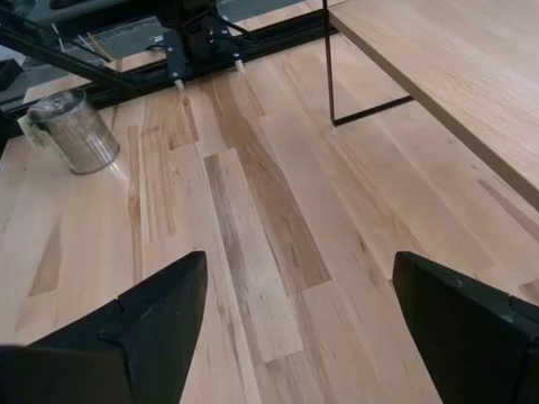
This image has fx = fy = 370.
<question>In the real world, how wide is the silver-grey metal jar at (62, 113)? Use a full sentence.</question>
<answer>The silver-grey metal jar at (62, 113) measures 2.7in across.</answer>
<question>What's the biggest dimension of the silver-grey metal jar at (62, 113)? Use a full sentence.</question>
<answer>At its longest, the silver-grey metal jar at (62, 113) measures roughly 4.4in.</answer>
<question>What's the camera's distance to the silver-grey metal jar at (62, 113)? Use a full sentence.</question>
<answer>Looking through the camera, the silver-grey metal jar at (62, 113) is about 18.4in away.</answer>
